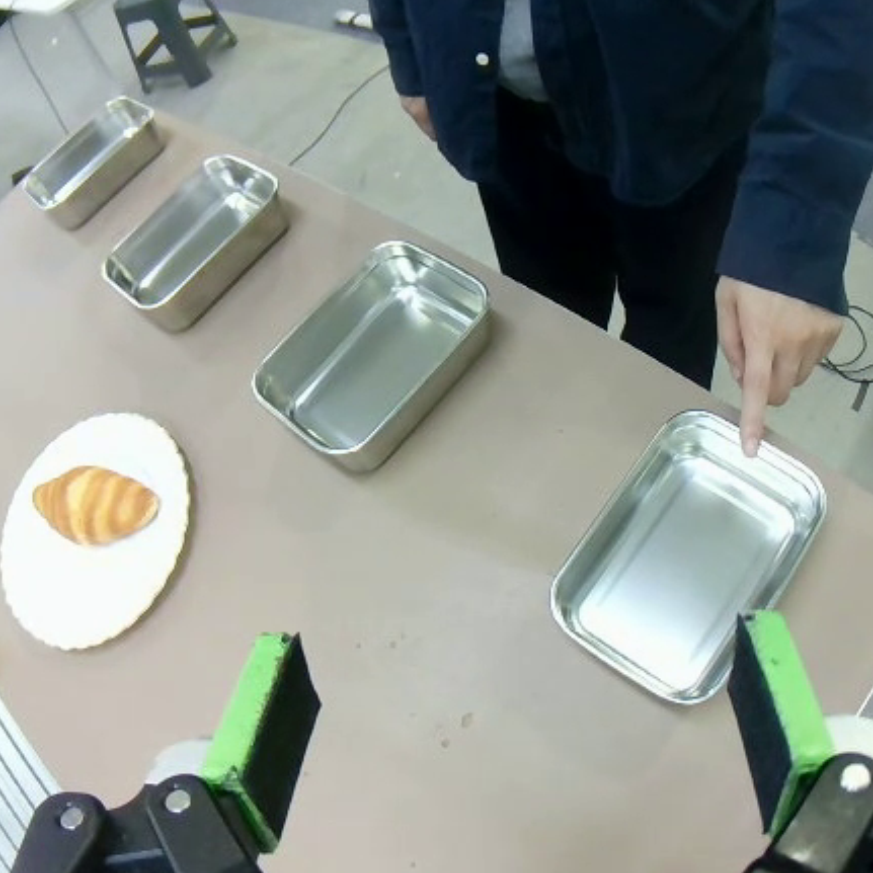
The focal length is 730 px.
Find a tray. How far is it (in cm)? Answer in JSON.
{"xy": [365, 367], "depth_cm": 62.2}
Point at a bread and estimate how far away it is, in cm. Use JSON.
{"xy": [90, 505], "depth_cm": 56.5}
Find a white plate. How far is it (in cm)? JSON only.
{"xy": [77, 596], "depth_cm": 56.9}
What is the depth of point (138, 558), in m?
0.57
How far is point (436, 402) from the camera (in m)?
0.59
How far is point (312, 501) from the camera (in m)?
0.58
